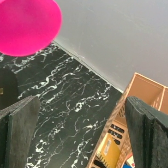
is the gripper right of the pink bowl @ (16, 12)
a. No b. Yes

b

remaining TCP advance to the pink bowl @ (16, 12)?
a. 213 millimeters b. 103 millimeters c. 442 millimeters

b

